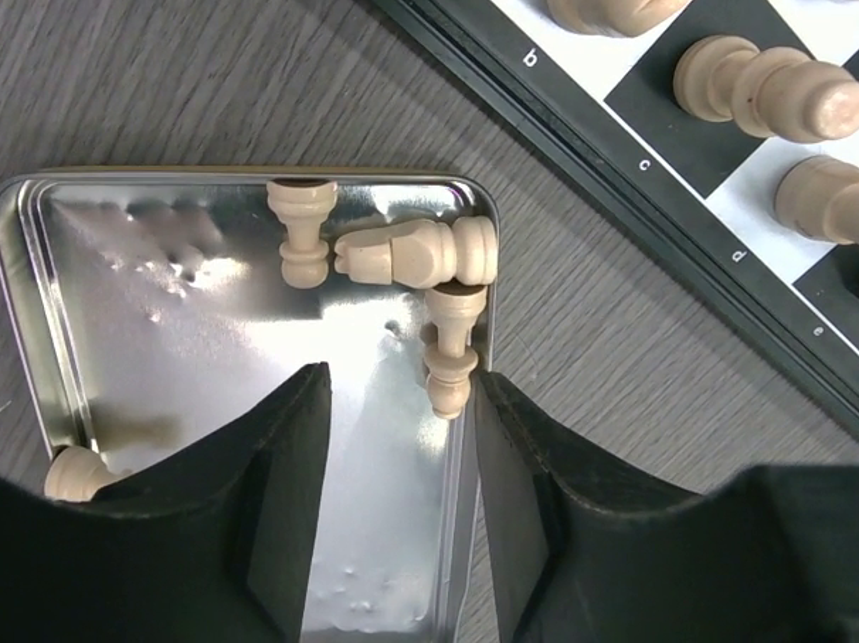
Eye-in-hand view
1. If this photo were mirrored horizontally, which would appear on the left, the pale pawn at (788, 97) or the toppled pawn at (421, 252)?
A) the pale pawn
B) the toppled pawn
A
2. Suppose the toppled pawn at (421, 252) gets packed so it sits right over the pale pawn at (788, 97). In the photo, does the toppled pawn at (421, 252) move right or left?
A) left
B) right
B
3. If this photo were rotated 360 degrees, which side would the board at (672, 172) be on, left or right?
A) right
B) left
A
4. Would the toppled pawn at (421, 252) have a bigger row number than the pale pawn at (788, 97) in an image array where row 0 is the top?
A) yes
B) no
A
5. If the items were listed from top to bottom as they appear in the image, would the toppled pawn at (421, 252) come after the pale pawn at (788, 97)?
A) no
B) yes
B
